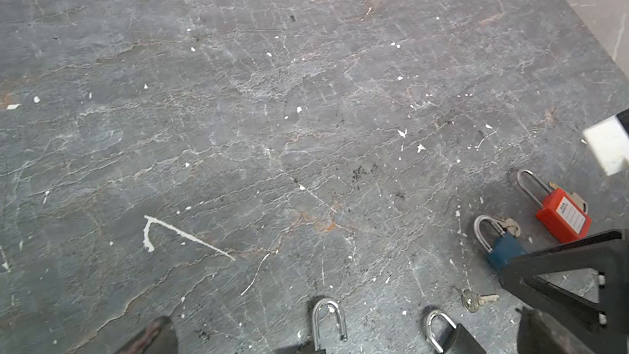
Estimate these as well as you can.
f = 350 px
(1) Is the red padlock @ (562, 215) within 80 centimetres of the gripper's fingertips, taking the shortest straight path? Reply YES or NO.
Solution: YES
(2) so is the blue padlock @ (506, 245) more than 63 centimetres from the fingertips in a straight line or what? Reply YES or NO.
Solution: NO
